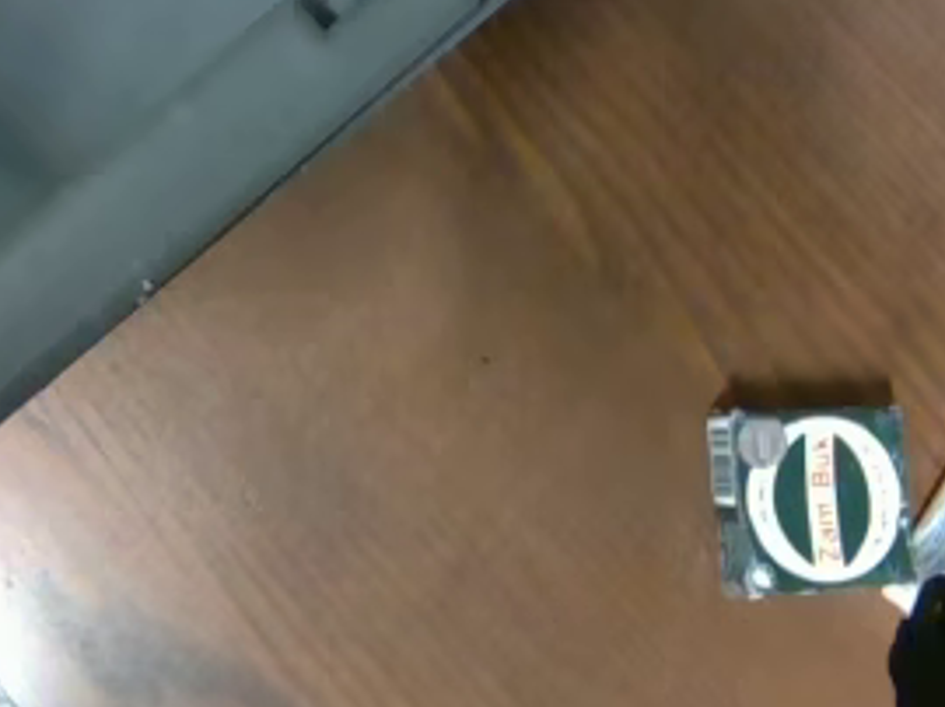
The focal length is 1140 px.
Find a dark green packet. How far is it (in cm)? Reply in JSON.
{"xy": [806, 467], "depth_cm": 39.0}
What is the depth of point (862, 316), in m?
0.426
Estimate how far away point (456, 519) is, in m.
0.400
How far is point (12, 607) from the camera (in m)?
0.382
